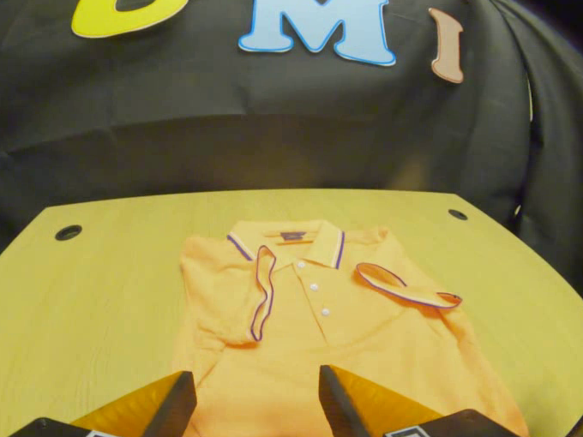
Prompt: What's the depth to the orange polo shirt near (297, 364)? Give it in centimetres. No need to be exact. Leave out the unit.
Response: 22

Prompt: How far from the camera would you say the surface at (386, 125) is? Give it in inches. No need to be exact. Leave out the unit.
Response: 24

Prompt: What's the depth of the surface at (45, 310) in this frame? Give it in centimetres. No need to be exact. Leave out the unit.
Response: 22

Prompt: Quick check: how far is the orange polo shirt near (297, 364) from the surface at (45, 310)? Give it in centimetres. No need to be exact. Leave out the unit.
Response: 31

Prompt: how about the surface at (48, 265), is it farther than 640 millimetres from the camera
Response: No

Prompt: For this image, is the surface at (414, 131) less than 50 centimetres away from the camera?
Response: No

